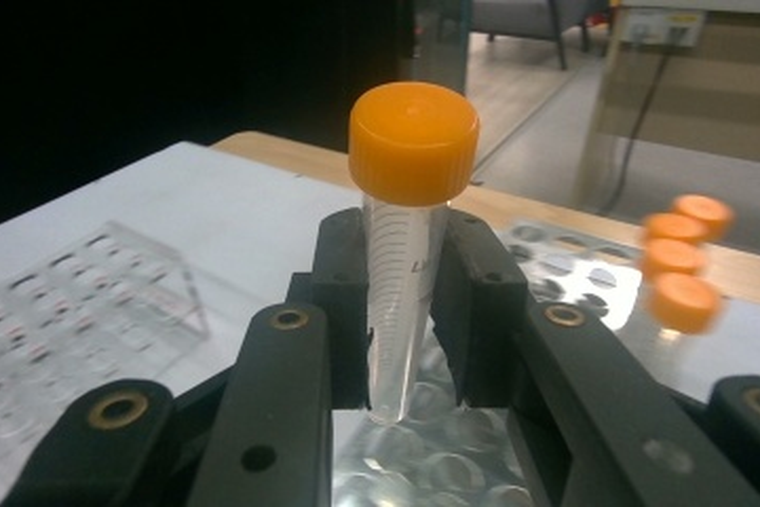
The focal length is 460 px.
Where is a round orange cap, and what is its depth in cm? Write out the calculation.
Pixel: (674, 256)
Endpoints: (641, 261), (702, 252)
Size in the image = √((702 - 641)² + (261 - 252)²) = 62 px
Physical size ≈ 2.2 cm
Depth = focal length · physical size / size in the image = 460 · 2.2 / 62 = 16.3 cm
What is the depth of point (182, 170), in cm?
53.4
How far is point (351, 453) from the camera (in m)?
0.171
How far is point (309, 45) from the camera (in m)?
1.373
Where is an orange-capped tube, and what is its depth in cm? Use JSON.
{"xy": [414, 121], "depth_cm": 6.5}
